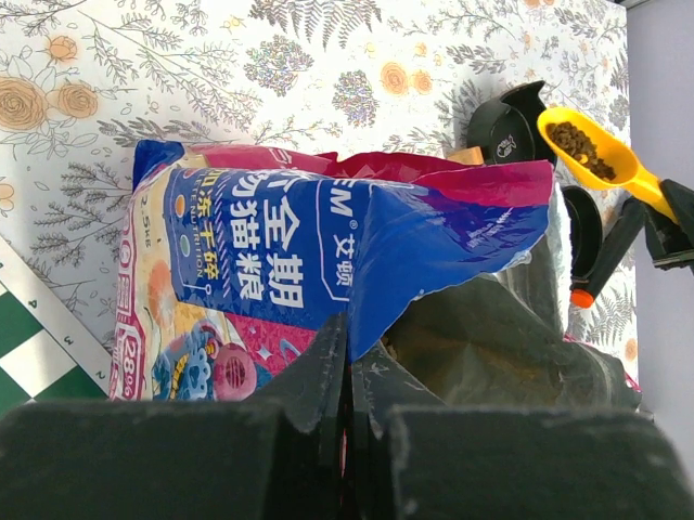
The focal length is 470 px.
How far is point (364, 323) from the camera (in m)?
0.12
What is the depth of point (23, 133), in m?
0.34
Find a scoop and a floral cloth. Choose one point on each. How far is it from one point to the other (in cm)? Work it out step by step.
Scoop: pixel (634, 179), depth ≈ 49.0 cm
Floral cloth: pixel (40, 81), depth ≈ 34.8 cm
Gap in the image plane ≈ 53.6 cm
Depth gap = 49.0 − 34.8 = 14.2 cm
Total distance = √(gap in the image plane² + depth gap²) = √(53.6² + 14.2²) = 55.4 cm
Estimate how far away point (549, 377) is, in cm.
18.4
